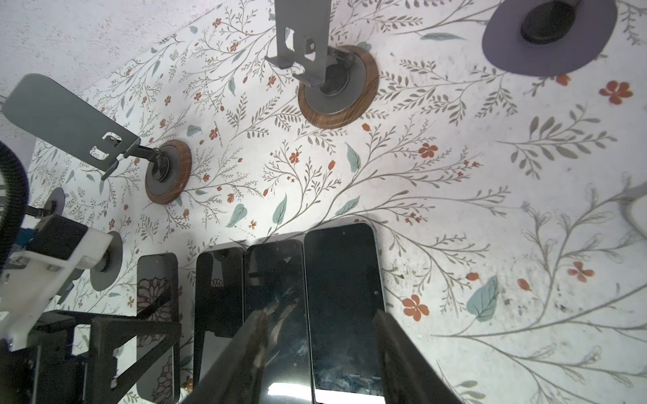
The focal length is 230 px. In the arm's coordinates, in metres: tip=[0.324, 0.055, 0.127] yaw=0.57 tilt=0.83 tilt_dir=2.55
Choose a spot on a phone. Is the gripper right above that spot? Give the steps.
Phone: at (342, 267)
Going straight down, the gripper lands at: (369, 294)
Offset right in the image ≈ -0.023 m
Offset up in the image ≈ 0.020 m
Image right, in the arm's axes = (cos(yaw), sin(yaw)) = (cos(0.57), sin(0.57)) = (0.842, 0.540)
Image up, in the arm's axes = (-sin(yaw), cos(yaw)) = (-0.540, 0.842)
Move = offset right × image right + offset up × image up = -0.023 × (0.842, 0.540) + 0.020 × (-0.540, 0.842) = (-0.030, 0.004) m
New position = tip + move = (0.324, 0.055) + (-0.030, 0.004) = (0.294, 0.059) m
Length of the move = √((-0.030)² + 0.004²) = 0.030 m
Lined up (within 0.02 m)? 0.030 ≥ 0.02, so no
